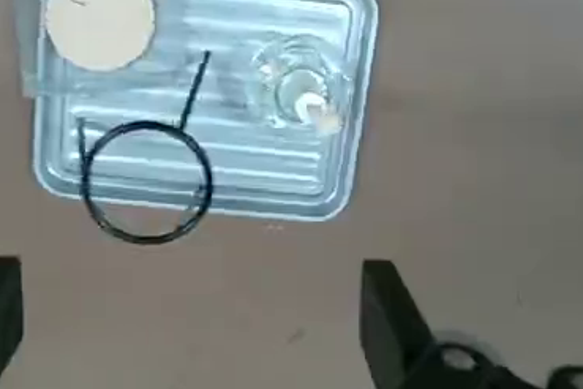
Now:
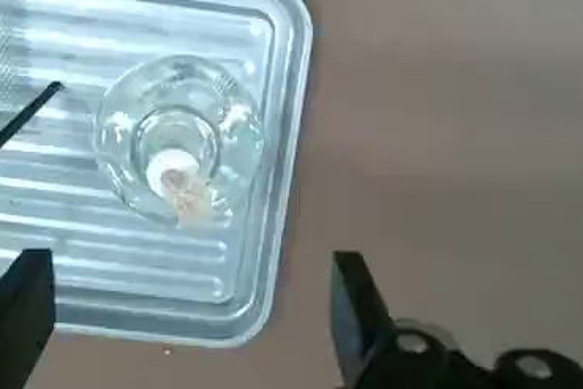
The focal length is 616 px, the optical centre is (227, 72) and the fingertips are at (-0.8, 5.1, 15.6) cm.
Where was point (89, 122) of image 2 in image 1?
[229, 76]
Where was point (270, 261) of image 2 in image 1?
[349, 166]
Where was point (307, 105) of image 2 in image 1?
[375, 61]
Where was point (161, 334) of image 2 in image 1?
[276, 213]
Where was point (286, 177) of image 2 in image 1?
[360, 112]
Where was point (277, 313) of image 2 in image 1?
[353, 198]
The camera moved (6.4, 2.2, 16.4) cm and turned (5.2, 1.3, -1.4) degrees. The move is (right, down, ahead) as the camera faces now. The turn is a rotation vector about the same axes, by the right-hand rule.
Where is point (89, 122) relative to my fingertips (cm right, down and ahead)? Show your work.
Match in image 1: (229, 76)
Lens distortion: small
With the camera's turn undone = (229, 76) rotated by (-5.2, -1.3, 1.4) degrees = (214, 132)
Disparity in x = 214 - 89 = 125 px
Pixels from centre = 214 - 227 = -13 px
Depth = (focal length * move right - pixels from centre * move ahead) / disparity = (616 * 6.4 - (-13) * 16.4) / 125 = (3942.4 - (-213.2)) / 125 = 4155.6 / 125 = 33.2 cm
Right of the camera = (x - centre x) * depth / focal length = (89 - 227) * 33.2 / 616 = -7.4 cm
Down from the camera = (y - centre y) * depth / focal length = (122 - 72) * 33.2 / 616 = 2.7 cm
Offset = (right, down, depth) - fingertips = (-7.4, 2.7, 33.2) - (-0.8, 5.1, 15.6) = (-6.6, -2.4, 17.6) cm
If I closed now, would that point be between the fingertips? no
